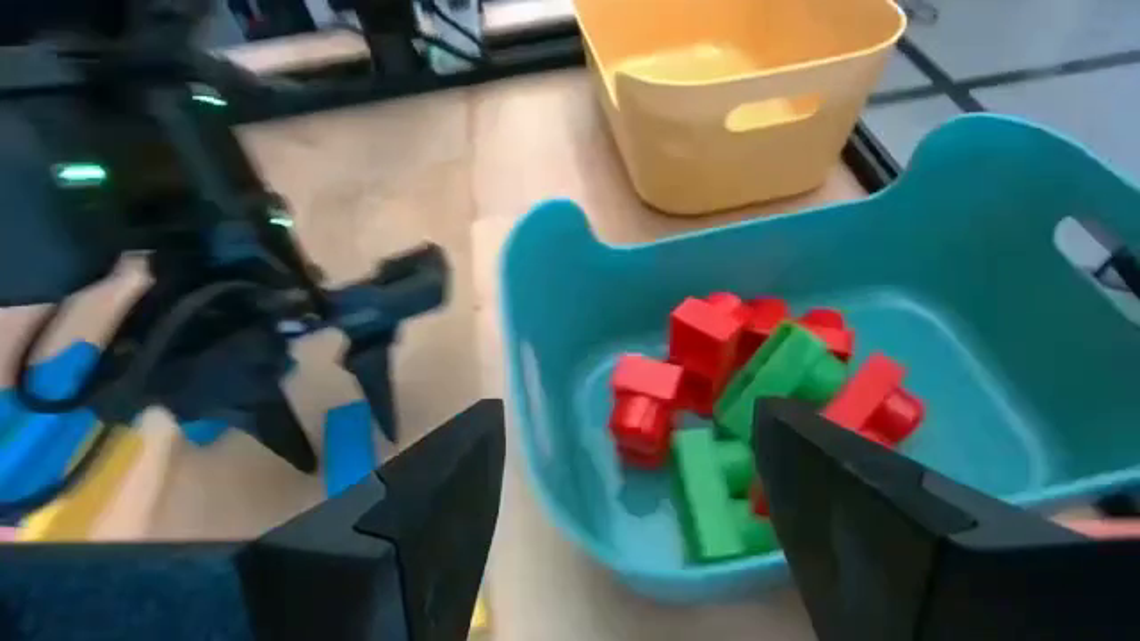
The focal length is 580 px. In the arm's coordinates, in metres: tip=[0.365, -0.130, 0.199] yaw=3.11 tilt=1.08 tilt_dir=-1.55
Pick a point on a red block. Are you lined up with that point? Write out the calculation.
Red block: at (873, 406)
Going straight down, the gripper lands at: (637, 582)
Error right in the picture ~ 0.121 m
Error up in the picture ~ 0.096 m
Picture right, in the arm's axes = (cos(yaw), sin(yaw)) = (cos(3.11), sin(3.11)) = (-1.000, 0.032)
Picture up, in the arm's axes = (-sin(yaw), cos(yaw)) = (-0.032, -1.000)
Move = error right * picture right + error up * picture up = 0.121 * (-1.000, 0.032) + 0.096 * (-0.032, -1.000) = (-0.124, -0.092) m
Goal = tip + move = (0.365, -0.130) + (-0.124, -0.092) = (0.241, -0.222) m
Distance to move = sqrt((-0.124)**2 + (-0.092)**2) = 0.154 m
Lined up (within 0.02 m)? 0.154 >= 0.02, so no
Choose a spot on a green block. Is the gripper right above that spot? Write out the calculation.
Green block: at (793, 371)
Going straight down, the gripper lands at: (637, 582)
Error right in the picture ~ 0.084 m
Error up in the picture ~ 0.110 m
Picture right, in the arm's axes = (cos(yaw), sin(yaw)) = (cos(3.11), sin(3.11)) = (-1.000, 0.032)
Picture up, in the arm's axes = (-sin(yaw), cos(yaw)) = (-0.032, -1.000)
Move = error right * picture right + error up * picture up = 0.084 * (-1.000, 0.032) + 0.110 * (-0.032, -1.000) = (-0.088, -0.107) m
Goal = tip + move = (0.365, -0.130) + (-0.088, -0.107) = (0.277, -0.237) m
Distance to move = sqrt((-0.088)**2 + (-0.107)**2) = 0.139 m
Lined up (within 0.02 m)? 0.139 >= 0.02, so no
